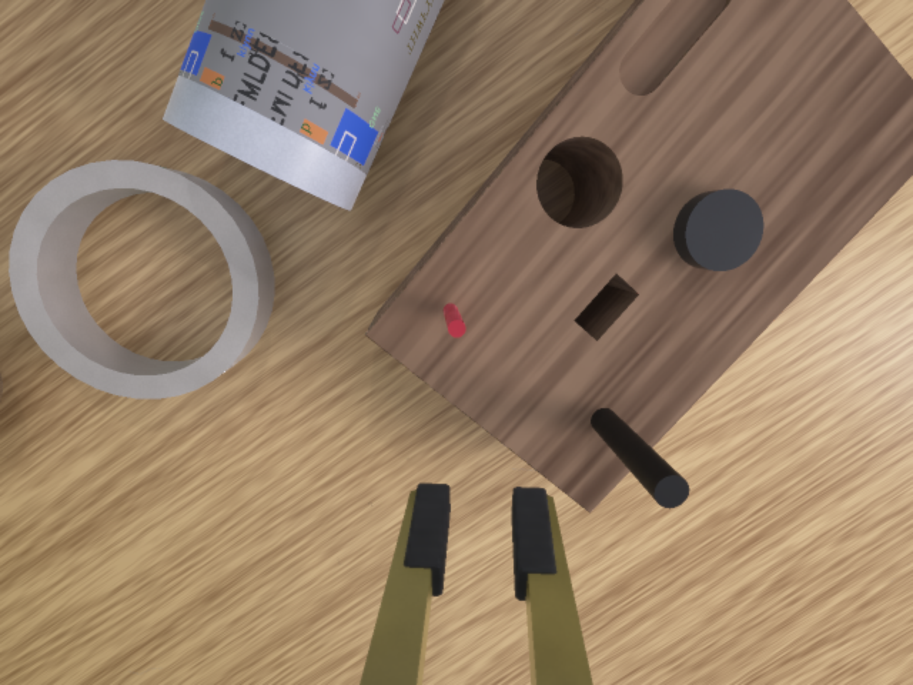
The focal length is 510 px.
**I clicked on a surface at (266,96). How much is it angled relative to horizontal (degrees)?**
5°.

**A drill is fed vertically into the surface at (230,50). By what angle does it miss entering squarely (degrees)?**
19°.

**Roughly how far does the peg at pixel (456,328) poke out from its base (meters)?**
0.04 meters.

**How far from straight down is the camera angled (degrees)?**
13°.

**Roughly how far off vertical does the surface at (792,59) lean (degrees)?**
90°.

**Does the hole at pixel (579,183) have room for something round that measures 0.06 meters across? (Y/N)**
N.

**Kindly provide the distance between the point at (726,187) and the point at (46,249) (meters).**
0.26 meters.

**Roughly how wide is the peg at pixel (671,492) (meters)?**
0.01 meters.

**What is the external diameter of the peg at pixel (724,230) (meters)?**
0.03 meters.

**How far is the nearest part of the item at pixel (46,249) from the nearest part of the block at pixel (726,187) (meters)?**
0.05 meters.

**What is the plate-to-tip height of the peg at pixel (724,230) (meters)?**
0.01 meters.

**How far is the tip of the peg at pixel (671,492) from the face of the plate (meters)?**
0.06 meters.

